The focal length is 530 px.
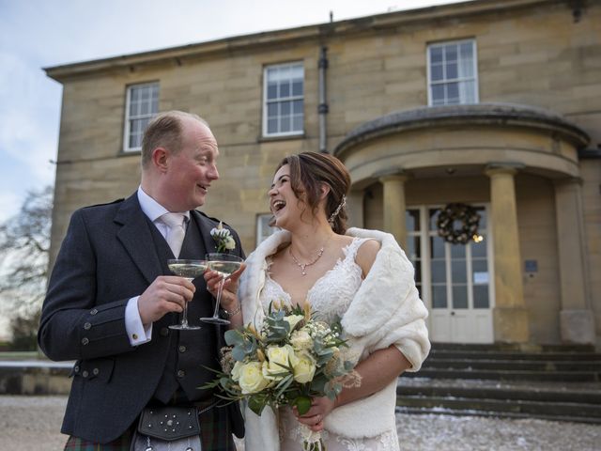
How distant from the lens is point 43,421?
7.76 m

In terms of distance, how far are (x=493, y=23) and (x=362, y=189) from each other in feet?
16.6

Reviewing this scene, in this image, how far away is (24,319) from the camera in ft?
83.9

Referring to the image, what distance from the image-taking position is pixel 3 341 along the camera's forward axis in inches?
1107

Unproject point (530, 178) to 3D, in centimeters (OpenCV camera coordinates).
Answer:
(519, -107, 1195)

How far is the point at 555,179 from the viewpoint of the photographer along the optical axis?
456 inches

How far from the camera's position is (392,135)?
36.6 feet

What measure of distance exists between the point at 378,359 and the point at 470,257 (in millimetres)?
10573

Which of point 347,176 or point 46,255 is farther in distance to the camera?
point 46,255

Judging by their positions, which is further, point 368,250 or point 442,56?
point 442,56

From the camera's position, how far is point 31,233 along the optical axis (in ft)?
88.6

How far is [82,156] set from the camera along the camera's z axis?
53.9 ft

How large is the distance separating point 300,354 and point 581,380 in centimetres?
898

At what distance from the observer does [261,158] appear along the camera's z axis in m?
14.3

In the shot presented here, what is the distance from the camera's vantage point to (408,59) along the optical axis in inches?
521

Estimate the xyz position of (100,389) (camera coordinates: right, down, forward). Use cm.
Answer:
(-78, 64, 206)

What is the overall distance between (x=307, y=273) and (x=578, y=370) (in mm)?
8737

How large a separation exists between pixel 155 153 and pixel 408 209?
1096 cm

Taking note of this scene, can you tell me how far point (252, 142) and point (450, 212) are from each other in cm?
563

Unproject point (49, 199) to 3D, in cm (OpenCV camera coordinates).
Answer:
(-1340, -138, 2817)

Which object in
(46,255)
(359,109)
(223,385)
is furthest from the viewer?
(46,255)

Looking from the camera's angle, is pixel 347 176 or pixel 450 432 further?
pixel 450 432

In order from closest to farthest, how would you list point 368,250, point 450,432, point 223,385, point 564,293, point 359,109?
point 223,385
point 368,250
point 450,432
point 564,293
point 359,109
